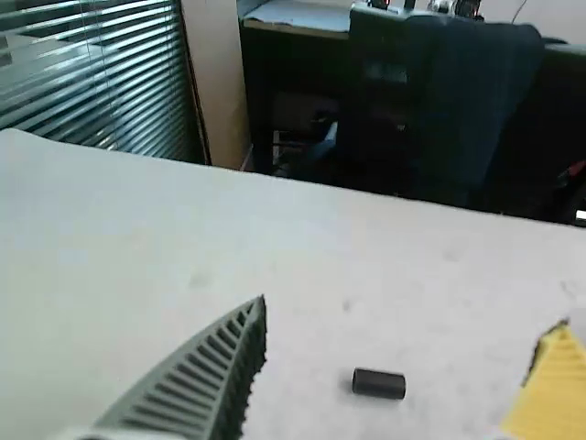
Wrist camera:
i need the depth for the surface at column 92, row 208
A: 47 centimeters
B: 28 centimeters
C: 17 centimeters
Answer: A
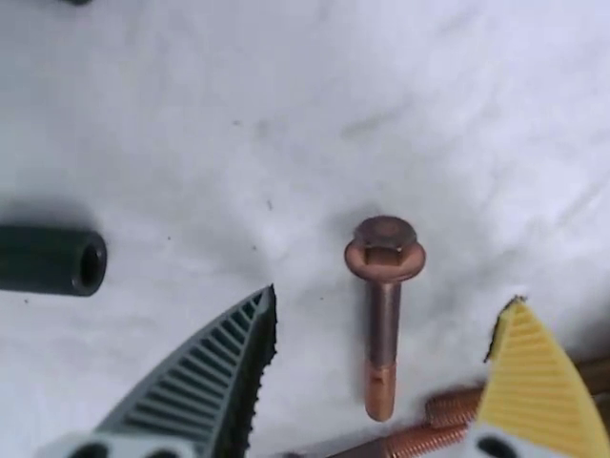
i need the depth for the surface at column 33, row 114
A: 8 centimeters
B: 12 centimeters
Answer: B
